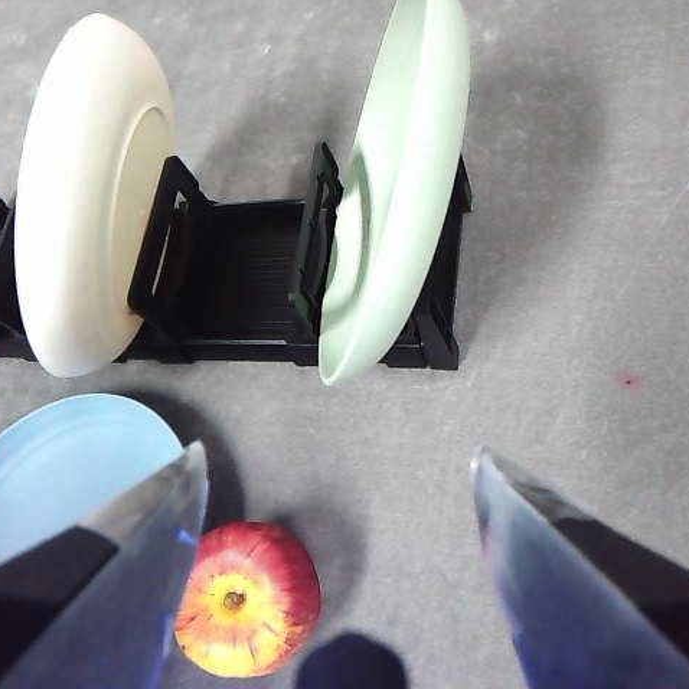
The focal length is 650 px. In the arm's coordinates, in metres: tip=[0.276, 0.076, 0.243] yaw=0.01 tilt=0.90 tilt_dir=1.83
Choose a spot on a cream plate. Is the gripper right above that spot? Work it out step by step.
Cream plate: pixel (87, 192)
Going straight down, the gripper lands at: (480, 616)
Offset right in the picture ~ -0.138 m
Offset up in the picture ~ 0.162 m
Picture right, in the arm's axes = (cos(yaw), sin(yaw)) = (cos(0.01), sin(0.01)) = (1.000, 0.010)
Picture up, in the arm's axes = (-sin(yaw), cos(yaw)) = (-0.010, 1.000)
Move = offset right * picture right + offset up * picture up = -0.138 * (1.000, 0.010) + 0.162 * (-0.010, 1.000) = (-0.140, 0.161) m
New position = tip + move = (0.276, 0.076) + (-0.140, 0.161) = (0.136, 0.237) m
Distance to move = sqrt((-0.140)**2 + 0.161**2) = 0.213 m
Lined up (within 0.02 m)? 0.213 >= 0.02, so no
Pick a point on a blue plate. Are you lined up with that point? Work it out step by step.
Blue plate: pixel (29, 480)
Going straight down, the gripper lands at: (480, 616)
Offset right in the picture ~ -0.280 m
Offset up in the picture ~ 0.088 m
Picture right, in the arm's axes = (cos(yaw), sin(yaw)) = (cos(0.01), sin(0.01)) = (1.000, 0.010)
Picture up, in the arm's axes = (-sin(yaw), cos(yaw)) = (-0.010, 1.000)
Move = offset right * picture right + offset up * picture up = -0.280 * (1.000, 0.010) + 0.088 * (-0.010, 1.000) = (-0.281, 0.085) m
New position = tip + move = (0.276, 0.076) + (-0.281, 0.085) = (-0.005, 0.161) m
Distance to move = sqrt((-0.281)**2 + 0.085**2) = 0.294 m
Lined up (within 0.02 m)? 0.294 >= 0.02, so no
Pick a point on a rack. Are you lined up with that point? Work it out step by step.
Rack: pixel (237, 273)
Going straight down, the gripper lands at: (480, 616)
Offset right in the picture ~ -0.140 m
Offset up in the picture ~ 0.216 m
Picture right, in the arm's axes = (cos(yaw), sin(yaw)) = (cos(0.01), sin(0.01)) = (1.000, 0.010)
Picture up, in the arm's axes = (-sin(yaw), cos(yaw)) = (-0.010, 1.000)
Move = offset right * picture right + offset up * picture up = -0.140 * (1.000, 0.010) + 0.216 * (-0.010, 1.000) = (-0.142, 0.215) m
New position = tip + move = (0.276, 0.076) + (-0.142, 0.215) = (0.134, 0.291) m
Distance to move = sqrt((-0.142)**2 + 0.215**2) = 0.258 m
Lined up (within 0.02 m)? 0.258 >= 0.02, so no
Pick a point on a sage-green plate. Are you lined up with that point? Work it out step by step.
Sage-green plate: pixel (395, 186)
Going straight down, the gripper lands at: (480, 616)
Offset right in the picture ~ 0.002 m
Offset up in the picture ~ 0.122 m
Picture right, in the arm's axes = (cos(yaw), sin(yaw)) = (cos(0.01), sin(0.01)) = (1.000, 0.010)
Picture up, in the arm's axes = (-sin(yaw), cos(yaw)) = (-0.010, 1.000)
Move = offset right * picture right + offset up * picture up = 0.002 * (1.000, 0.010) + 0.122 * (-0.010, 1.000) = (0.001, 0.122) m
New position = tip + move = (0.276, 0.076) + (0.001, 0.122) = (0.277, 0.198) m
Distance to move = sqrt(0.001**2 + 0.122**2) = 0.122 m
Lined up (within 0.02 m)? 0.122 >= 0.02, so no
